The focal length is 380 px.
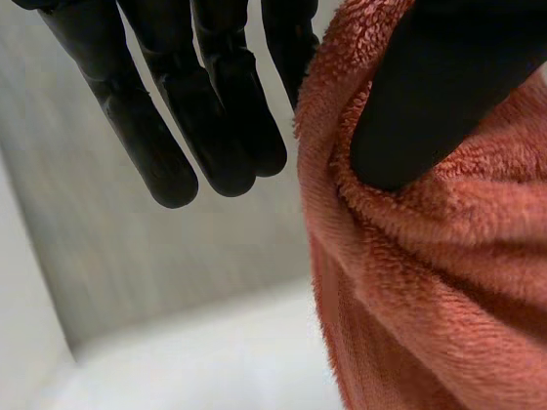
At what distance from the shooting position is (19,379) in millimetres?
446

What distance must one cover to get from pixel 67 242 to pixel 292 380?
0.388 meters

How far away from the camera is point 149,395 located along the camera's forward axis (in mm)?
455

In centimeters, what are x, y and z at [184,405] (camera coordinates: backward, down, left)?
(-41.9, 21.9, 9.8)

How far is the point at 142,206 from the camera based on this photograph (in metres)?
0.580

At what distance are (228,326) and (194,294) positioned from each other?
7.3cm

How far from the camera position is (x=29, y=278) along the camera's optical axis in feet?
1.705

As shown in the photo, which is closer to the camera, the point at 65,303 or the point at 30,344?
the point at 30,344

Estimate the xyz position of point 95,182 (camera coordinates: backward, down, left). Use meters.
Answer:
(-0.566, -0.034, 0.264)

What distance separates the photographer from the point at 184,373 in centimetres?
48.6

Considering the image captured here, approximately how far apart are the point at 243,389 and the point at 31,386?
0.868ft

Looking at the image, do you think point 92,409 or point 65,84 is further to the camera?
point 65,84

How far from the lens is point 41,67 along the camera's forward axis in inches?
21.11

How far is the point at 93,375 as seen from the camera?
0.544 metres

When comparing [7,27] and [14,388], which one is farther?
[7,27]

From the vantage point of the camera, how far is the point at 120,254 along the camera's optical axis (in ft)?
1.920

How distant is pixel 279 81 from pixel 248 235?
24.3 centimetres
